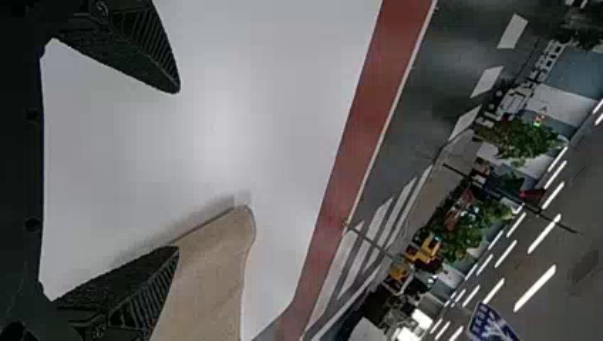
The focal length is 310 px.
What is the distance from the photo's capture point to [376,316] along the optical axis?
8.903 m

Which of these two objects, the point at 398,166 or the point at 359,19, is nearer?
the point at 359,19

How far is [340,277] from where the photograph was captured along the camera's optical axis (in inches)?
197.23

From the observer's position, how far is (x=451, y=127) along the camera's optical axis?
5.925 meters

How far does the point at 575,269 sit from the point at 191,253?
6.406 metres

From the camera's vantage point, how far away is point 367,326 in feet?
26.153

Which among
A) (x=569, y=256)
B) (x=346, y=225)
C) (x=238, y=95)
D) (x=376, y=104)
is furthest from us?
(x=569, y=256)

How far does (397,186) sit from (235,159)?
15.969 ft

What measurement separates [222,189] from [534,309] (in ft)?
22.483

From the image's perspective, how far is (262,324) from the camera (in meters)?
0.732

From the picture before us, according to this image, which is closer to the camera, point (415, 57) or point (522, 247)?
point (415, 57)

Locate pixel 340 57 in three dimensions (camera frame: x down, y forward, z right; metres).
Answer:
(-0.153, 0.421, 0.053)

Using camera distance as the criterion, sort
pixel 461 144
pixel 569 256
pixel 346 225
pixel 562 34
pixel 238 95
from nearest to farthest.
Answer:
pixel 238 95
pixel 346 225
pixel 569 256
pixel 461 144
pixel 562 34

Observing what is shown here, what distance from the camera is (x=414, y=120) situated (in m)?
3.809

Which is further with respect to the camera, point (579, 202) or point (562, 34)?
point (562, 34)

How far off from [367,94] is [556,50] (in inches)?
519.34

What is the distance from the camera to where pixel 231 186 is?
0.390 meters

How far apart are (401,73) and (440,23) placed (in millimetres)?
666

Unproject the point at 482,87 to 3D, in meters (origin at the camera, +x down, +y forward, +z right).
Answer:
(-1.711, 6.376, 3.778)

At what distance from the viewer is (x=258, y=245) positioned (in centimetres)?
52.1

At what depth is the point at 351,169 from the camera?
2982 millimetres

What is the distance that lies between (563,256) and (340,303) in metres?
4.160

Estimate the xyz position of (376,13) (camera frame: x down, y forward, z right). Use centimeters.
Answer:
(-22.1, 43.4, 10.5)
